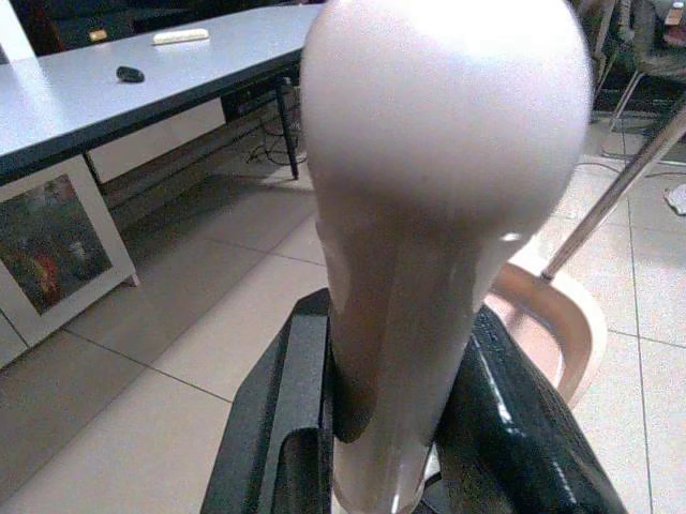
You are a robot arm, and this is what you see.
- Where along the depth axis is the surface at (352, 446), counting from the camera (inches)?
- Roughly 3.0 in.
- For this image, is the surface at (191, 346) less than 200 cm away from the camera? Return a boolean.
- True
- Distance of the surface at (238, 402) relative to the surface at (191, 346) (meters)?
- Roughly 1.053 m.
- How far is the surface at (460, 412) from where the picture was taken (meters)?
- Roughly 0.065 m.
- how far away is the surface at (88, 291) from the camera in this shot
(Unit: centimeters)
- Roughly 115.7 cm.
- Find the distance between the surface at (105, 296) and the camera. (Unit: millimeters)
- Roughly 1211 mm.
